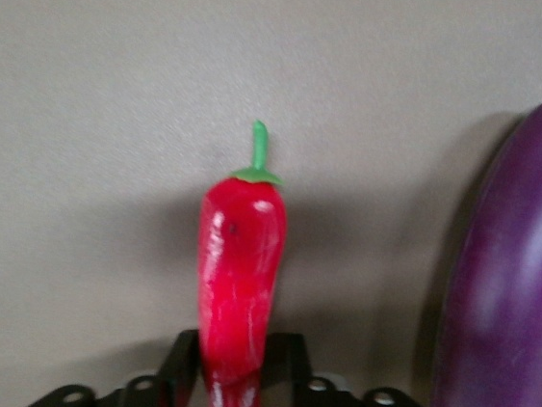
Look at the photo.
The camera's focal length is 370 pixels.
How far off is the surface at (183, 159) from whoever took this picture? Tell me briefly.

Maybe 143 millimeters.

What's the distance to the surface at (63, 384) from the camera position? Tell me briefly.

It's about 146 millimeters away.

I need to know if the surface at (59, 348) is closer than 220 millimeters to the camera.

Yes

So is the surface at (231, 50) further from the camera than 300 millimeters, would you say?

No

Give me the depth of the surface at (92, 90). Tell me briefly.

Maybe 139 millimeters.

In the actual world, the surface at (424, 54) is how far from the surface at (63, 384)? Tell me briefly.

It's about 195 millimeters.

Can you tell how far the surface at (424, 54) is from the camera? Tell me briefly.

Its depth is about 147 millimeters.

